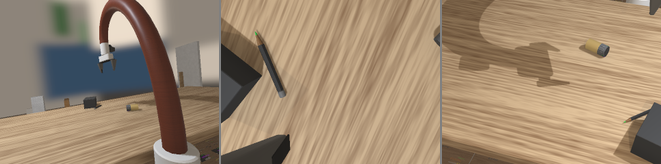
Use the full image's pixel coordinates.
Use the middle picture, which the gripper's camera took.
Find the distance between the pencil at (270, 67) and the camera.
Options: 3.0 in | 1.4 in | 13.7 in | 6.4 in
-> 13.7 in
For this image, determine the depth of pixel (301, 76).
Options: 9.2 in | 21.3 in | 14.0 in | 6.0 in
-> 14.0 in
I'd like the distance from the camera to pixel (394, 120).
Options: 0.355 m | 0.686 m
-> 0.355 m
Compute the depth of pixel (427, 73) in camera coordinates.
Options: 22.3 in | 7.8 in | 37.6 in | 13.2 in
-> 13.2 in
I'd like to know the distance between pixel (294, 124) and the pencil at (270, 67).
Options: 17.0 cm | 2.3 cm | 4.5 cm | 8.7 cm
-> 8.7 cm
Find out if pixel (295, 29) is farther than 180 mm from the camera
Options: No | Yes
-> Yes
